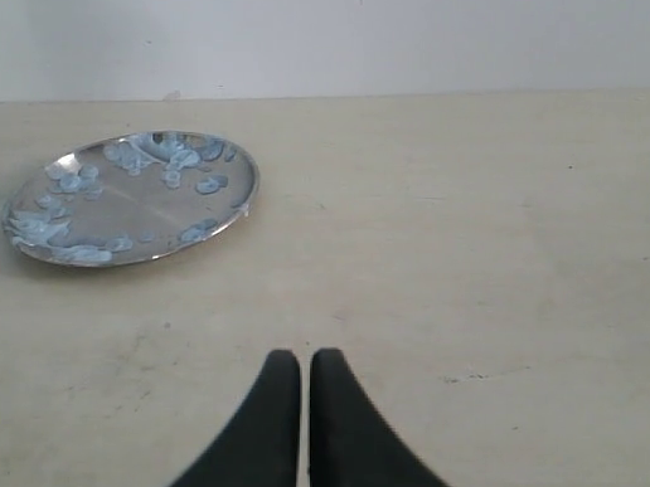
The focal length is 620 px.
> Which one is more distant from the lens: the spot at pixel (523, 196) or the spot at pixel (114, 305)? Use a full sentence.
In terms of distance to the camera, between the spot at pixel (523, 196) and the spot at pixel (114, 305) the larger belongs to the spot at pixel (523, 196).
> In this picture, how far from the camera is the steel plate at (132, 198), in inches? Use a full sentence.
The range from the camera to the steel plate at (132, 198) is 20 in.
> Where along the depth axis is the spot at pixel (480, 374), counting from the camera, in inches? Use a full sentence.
Seen from the camera, the spot at pixel (480, 374) lies at a depth of 14 in.
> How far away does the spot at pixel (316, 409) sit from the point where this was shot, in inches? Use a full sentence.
Measured from the camera, the spot at pixel (316, 409) is 4 in away.
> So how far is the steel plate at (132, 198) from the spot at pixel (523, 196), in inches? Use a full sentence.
As the crow flies, the steel plate at (132, 198) to the spot at pixel (523, 196) is 12 in.
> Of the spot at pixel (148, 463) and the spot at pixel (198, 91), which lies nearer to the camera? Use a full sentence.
Weighing the spot at pixel (148, 463) against the spot at pixel (198, 91) for camera distance, the nearer is the spot at pixel (148, 463).
